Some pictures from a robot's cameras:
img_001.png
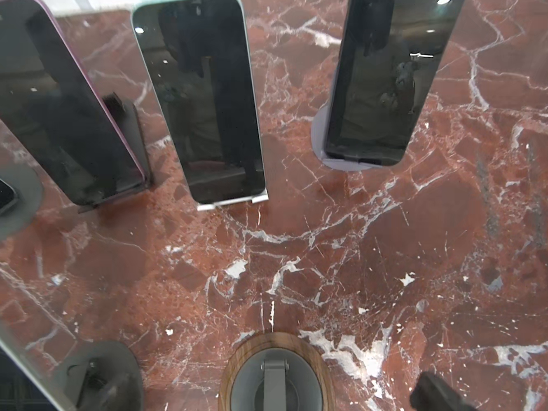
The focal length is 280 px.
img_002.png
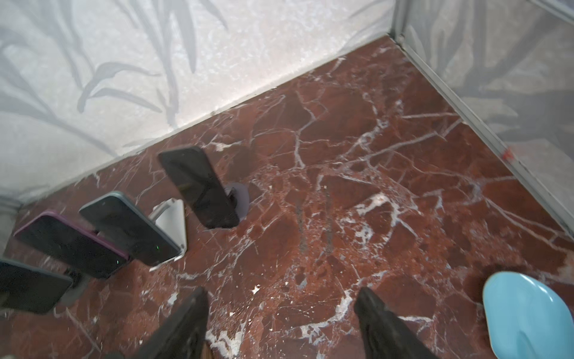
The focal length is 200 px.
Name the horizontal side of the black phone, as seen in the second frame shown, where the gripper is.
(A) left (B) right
B
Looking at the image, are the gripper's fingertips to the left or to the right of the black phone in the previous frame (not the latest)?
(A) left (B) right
B
